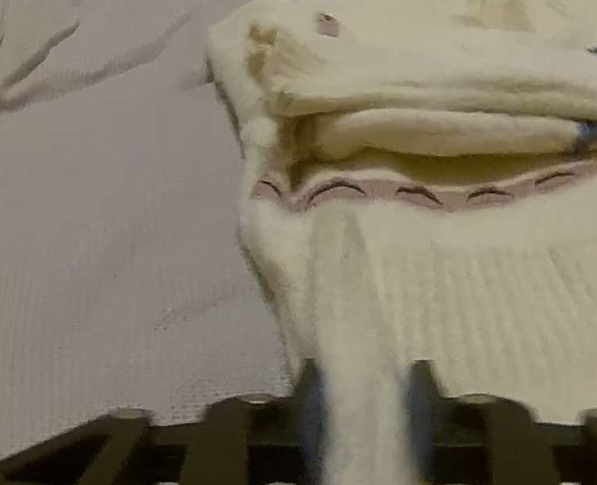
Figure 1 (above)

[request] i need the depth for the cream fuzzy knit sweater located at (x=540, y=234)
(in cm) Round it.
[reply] 22
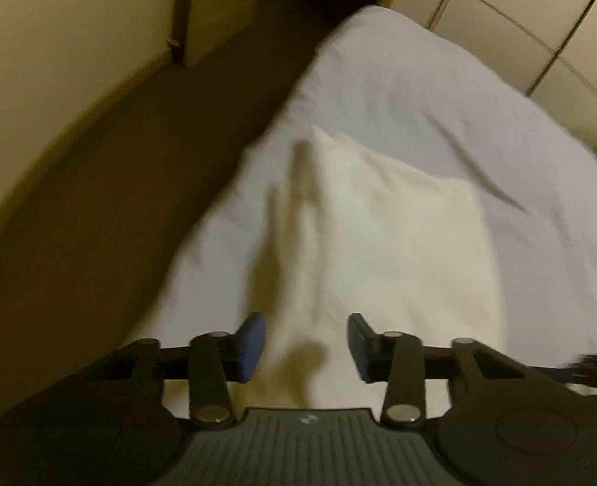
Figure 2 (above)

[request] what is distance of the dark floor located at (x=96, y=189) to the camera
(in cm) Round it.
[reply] 90
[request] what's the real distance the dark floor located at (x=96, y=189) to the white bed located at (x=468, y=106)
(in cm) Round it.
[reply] 106
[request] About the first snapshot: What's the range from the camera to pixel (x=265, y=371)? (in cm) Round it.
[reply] 20
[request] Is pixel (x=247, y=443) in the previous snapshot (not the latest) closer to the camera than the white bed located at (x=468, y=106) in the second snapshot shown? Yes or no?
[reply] Yes.
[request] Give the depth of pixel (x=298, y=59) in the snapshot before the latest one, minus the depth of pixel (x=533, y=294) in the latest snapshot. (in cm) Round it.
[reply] -9
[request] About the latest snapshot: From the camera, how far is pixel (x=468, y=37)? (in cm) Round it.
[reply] 155
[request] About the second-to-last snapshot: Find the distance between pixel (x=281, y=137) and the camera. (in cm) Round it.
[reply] 27
